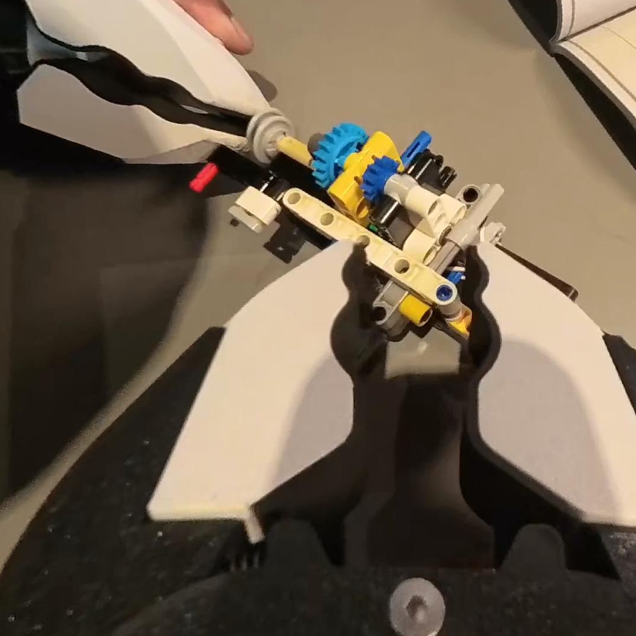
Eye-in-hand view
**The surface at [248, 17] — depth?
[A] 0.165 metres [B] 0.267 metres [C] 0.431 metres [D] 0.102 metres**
B

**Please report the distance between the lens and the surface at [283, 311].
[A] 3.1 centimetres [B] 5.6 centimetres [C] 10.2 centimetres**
C

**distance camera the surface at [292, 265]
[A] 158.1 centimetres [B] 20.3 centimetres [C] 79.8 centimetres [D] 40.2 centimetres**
B

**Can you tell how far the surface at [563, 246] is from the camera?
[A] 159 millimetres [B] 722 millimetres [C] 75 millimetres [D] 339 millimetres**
A

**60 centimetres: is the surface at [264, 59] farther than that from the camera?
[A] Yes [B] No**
B

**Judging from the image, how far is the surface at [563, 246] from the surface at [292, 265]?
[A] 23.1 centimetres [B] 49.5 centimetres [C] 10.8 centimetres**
C

